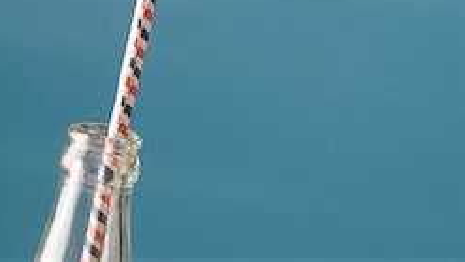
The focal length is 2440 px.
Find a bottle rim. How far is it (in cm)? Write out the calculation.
Pixel: (100, 136)
Opposite edges: (68, 129), (142, 144)
Span in the image = √((142 − 68)² + (144 − 129)²) = 76 px
True span ≈ 2.7 cm
Depth = focal length × true span / span in the image = 2440 × 2.7 / 76 = 86.7 cm
